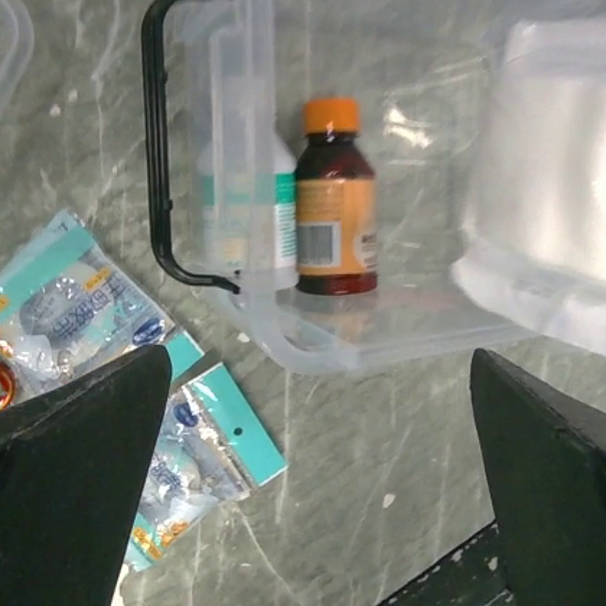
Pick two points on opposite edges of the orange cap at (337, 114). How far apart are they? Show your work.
Actual size ≈ 2.6 cm
Opposite edges: (305, 116), (357, 114)
Apparent size = √((357 − 305)² + (116 − 114)²) = 52 px
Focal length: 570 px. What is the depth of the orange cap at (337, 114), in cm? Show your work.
Depth = focal length × actual size ÷ apparent size = 570 × 2.6 ÷ 52 = 28.5 cm
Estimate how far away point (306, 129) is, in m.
0.291
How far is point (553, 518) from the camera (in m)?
0.092
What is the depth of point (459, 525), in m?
0.419
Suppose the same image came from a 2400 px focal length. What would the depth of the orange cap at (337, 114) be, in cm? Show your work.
Depth = focal length × actual size ÷ apparent size = 2400 × 2.6 ÷ 52 = 120.0 cm
